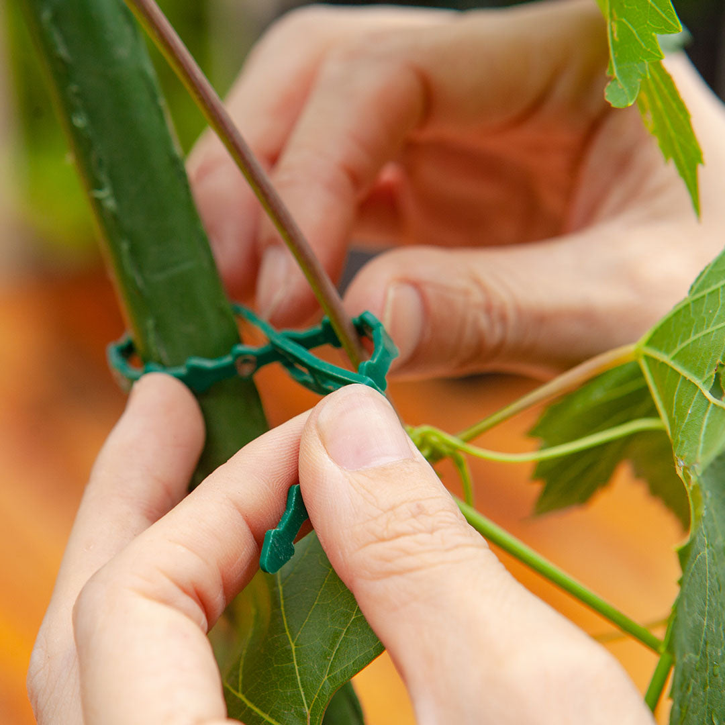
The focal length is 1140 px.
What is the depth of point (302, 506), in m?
0.155
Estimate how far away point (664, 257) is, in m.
0.237
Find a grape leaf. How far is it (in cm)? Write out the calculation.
Position in the image: (605, 458)
Edges: (536, 423), (672, 462)
Apparent size = √((672 − 536)² + (462 − 423)²) = 141 px
Real size ≈ 2.8 cm
Distance = focal length × real size ÷ apparent size = 1140 × 2.8 ÷ 141 = 22.6 cm
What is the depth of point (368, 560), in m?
0.144
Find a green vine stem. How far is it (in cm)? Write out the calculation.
Position in the image: (456, 446)
Edges: (419, 448), (662, 428)
Apparent size = √((662 − 419)² + (448 − 428)²) = 244 px
Real size ≈ 3.9 cm
Distance = focal length × real size ÷ apparent size = 1140 × 3.9 ÷ 244 = 18.2 cm
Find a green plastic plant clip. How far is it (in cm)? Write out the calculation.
Position in the image: (295, 368)
Edges: (121, 382), (384, 391)
Apparent size = √((384 − 121)² + (391 − 382)²) = 263 px
Real size ≈ 4.1 cm
Distance = focal length × real size ÷ apparent size = 1140 × 4.1 ÷ 263 = 17.8 cm
